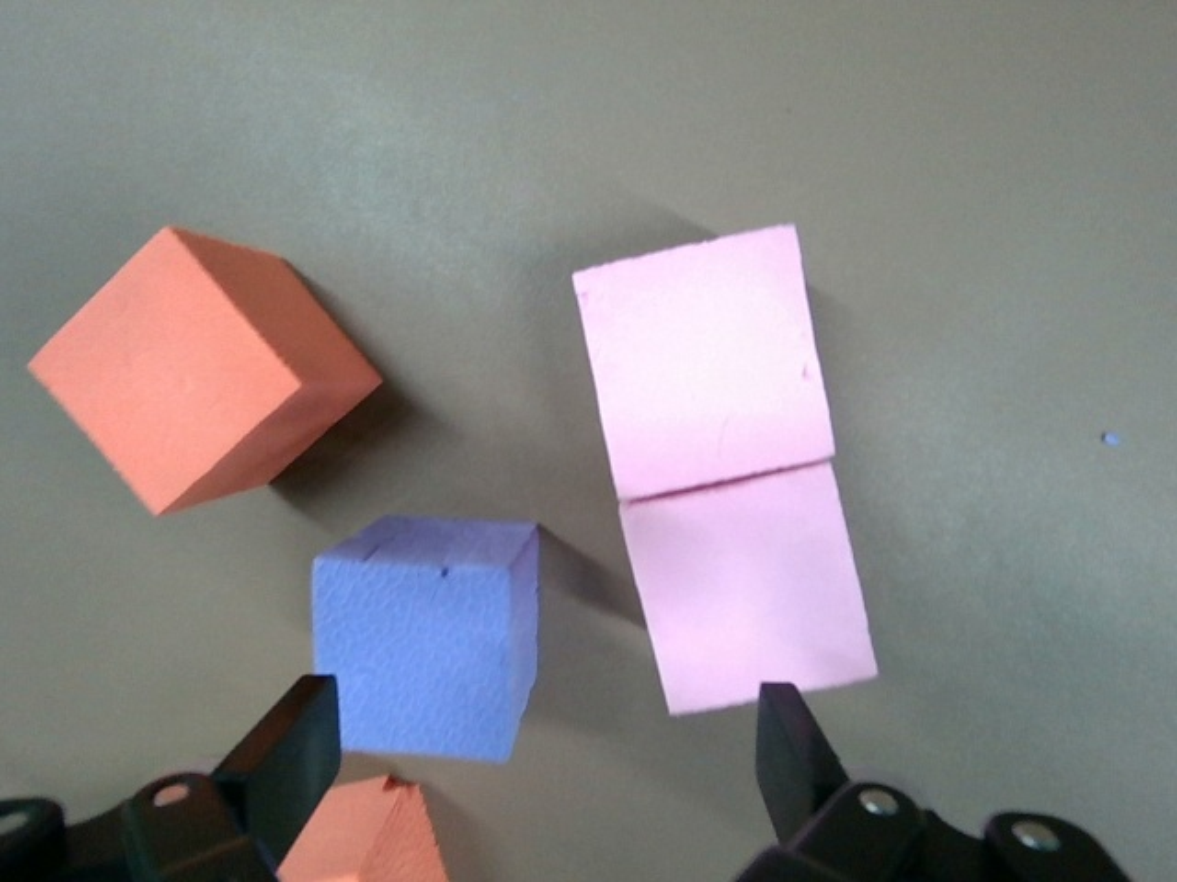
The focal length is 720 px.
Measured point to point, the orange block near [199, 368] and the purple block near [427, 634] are 101 millimetres apart.
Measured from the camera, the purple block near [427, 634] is 207 millimetres away.
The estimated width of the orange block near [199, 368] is 84 millimetres.
